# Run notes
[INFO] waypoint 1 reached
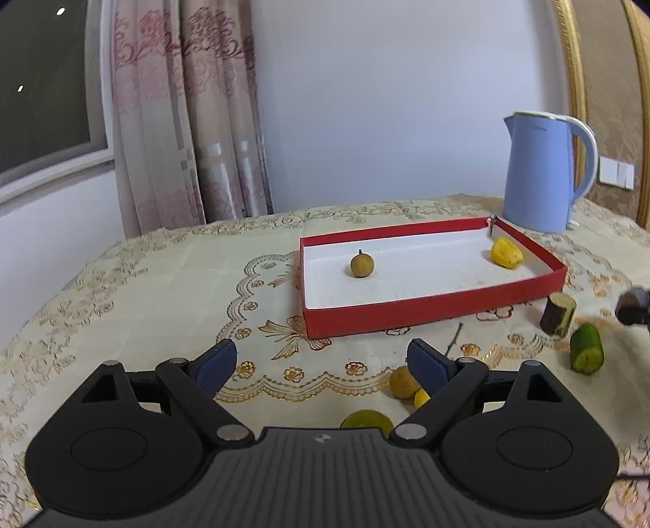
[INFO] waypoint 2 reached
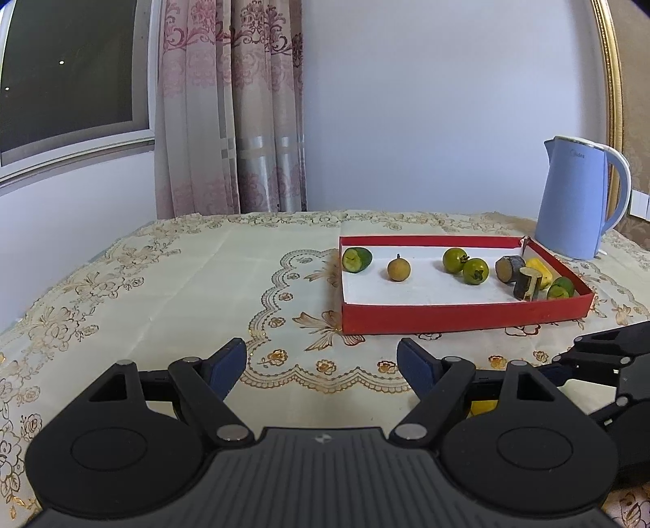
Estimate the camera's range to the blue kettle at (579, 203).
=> 16.2 inches.
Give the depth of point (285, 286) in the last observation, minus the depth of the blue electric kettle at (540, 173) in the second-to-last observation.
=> -2.3 inches.
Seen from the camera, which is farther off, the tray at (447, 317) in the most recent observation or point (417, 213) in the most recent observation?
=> Point (417, 213) in the most recent observation.
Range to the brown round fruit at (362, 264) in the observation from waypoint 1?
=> 14.5 inches.
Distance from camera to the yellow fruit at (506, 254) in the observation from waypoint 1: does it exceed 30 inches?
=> No.
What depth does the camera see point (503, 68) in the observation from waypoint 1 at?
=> 30.5 inches.
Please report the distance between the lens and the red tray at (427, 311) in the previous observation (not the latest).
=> 10.9 inches.
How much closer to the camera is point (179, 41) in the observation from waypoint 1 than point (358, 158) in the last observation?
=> 23.0 inches.
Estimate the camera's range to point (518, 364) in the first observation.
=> 8.6 inches.
